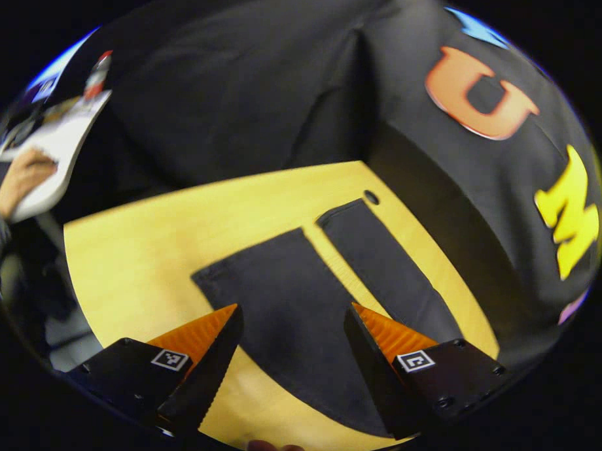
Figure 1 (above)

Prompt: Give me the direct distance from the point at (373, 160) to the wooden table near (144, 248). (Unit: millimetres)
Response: 638 mm.

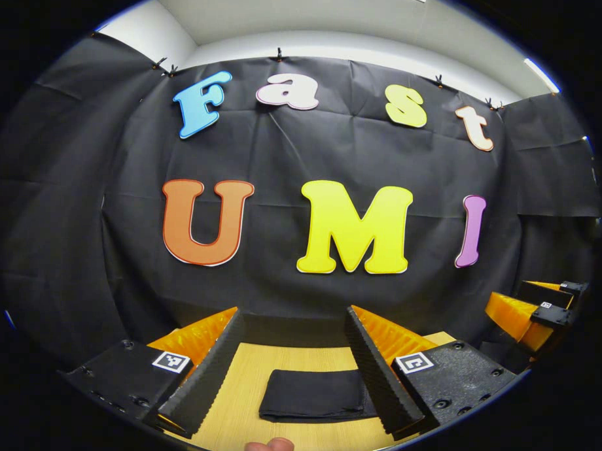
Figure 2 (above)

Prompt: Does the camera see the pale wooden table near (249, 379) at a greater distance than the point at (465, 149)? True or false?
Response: False.

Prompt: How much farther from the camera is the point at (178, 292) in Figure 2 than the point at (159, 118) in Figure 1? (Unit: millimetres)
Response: 192 mm.

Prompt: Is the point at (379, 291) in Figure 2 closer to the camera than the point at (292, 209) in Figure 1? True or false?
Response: False.

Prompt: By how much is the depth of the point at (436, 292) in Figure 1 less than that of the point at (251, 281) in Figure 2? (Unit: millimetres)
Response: 219 mm.

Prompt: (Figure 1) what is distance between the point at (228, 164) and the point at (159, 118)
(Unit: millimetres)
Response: 297 mm.

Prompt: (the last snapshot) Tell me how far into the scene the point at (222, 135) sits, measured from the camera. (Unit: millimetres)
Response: 588 mm.

